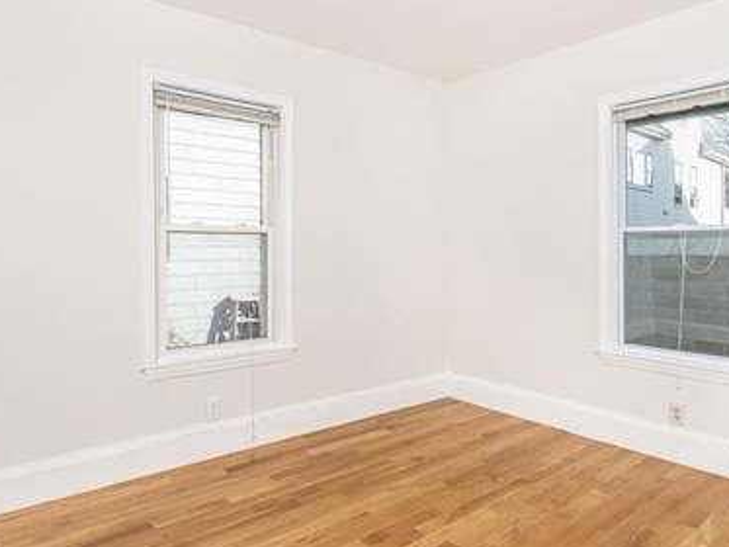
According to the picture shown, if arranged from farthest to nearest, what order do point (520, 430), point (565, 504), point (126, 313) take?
point (520, 430) > point (126, 313) > point (565, 504)

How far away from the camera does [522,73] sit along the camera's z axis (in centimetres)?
406

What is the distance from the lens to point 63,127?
9.97ft

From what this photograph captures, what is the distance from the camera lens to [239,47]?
3.60 m

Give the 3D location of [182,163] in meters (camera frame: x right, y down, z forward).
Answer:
(-1.10, -0.68, 3.49)

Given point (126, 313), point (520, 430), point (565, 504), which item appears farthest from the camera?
point (520, 430)

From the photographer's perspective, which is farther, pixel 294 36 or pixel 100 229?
pixel 294 36

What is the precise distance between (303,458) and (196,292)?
1.23m

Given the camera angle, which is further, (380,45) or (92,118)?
(380,45)

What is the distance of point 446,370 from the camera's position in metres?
4.78

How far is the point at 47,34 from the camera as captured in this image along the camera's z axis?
297 cm

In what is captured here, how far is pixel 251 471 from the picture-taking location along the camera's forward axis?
3332mm

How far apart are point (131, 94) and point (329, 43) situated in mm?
1395

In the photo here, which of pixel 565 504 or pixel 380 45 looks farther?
pixel 380 45

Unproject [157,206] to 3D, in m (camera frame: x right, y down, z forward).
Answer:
(-1.20, -0.40, 3.37)

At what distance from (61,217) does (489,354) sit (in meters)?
3.09

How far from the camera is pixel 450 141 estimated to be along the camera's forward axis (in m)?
4.69

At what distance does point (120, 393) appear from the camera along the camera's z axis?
3247 millimetres

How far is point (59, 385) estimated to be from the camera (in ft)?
10.1

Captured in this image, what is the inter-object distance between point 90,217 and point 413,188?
94.5 inches

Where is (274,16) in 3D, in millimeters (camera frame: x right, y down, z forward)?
(-542, -1592, 3441)

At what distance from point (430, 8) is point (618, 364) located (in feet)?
8.31

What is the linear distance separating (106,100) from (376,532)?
2654 millimetres
